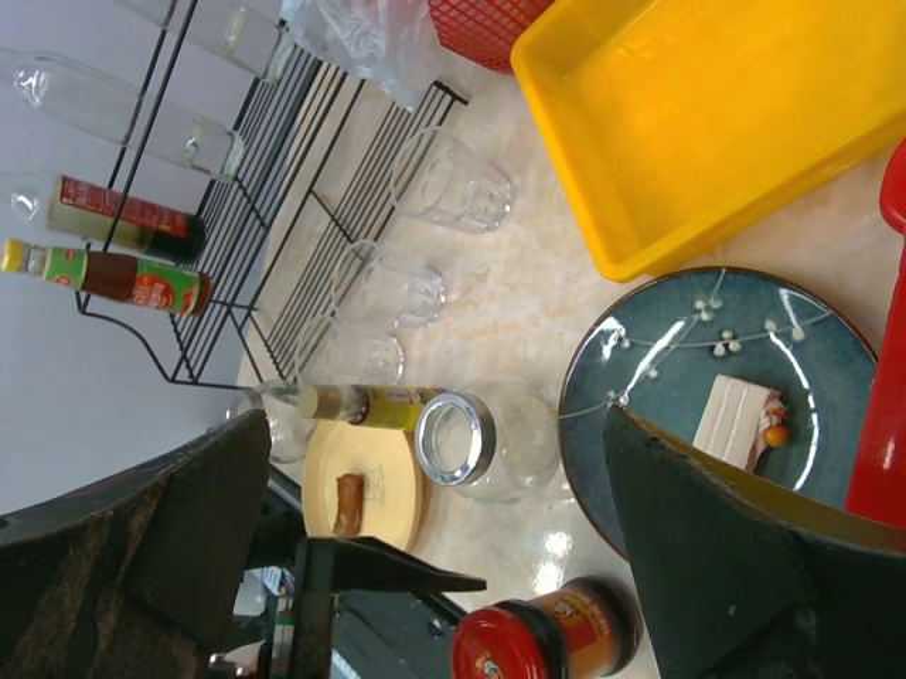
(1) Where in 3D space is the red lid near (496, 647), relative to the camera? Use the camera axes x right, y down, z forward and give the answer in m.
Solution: (0.025, 0.175, 0.317)
